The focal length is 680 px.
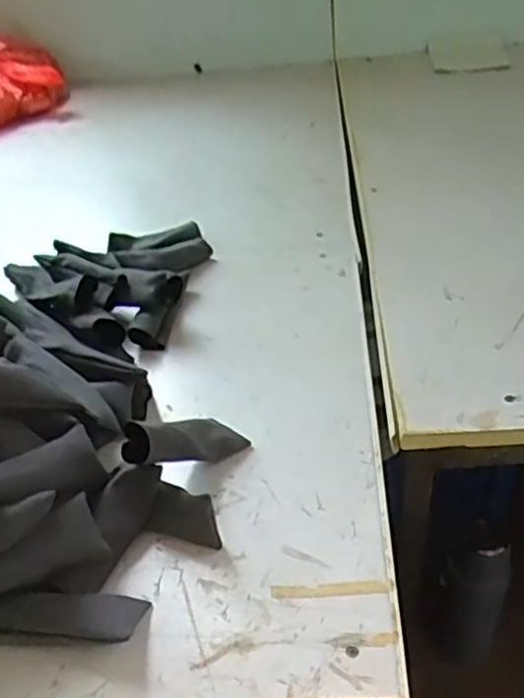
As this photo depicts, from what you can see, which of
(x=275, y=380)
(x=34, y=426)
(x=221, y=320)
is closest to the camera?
(x=34, y=426)

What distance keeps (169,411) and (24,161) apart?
585 mm

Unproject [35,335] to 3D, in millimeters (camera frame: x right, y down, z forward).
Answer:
(-187, -6, 590)

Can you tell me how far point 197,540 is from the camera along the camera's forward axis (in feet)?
1.517

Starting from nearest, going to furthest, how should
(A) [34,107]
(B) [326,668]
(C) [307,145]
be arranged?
(B) [326,668] < (C) [307,145] < (A) [34,107]

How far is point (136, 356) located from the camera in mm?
636

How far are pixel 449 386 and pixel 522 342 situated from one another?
0.290 feet

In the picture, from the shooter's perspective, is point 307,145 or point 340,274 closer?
point 340,274

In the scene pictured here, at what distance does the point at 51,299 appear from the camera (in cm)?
65.1

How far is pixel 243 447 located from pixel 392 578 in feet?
0.542

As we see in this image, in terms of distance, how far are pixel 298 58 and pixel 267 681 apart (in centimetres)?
100.9

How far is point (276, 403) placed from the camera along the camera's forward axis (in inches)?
22.19

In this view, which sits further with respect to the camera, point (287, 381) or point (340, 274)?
point (340, 274)

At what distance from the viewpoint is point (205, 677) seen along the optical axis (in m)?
0.380

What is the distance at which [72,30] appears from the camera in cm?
122.5

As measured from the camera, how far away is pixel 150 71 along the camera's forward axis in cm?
124.9

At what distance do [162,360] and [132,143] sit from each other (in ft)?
1.604

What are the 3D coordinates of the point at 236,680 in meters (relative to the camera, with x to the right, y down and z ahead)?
(-0.016, 0.198, 0.376)

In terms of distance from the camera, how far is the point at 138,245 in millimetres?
737

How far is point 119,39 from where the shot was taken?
1.207 metres

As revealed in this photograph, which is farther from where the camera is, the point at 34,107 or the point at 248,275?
the point at 34,107

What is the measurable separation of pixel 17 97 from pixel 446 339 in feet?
2.613

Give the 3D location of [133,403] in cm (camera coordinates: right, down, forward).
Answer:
(-10.1, 4.6, 54.5)
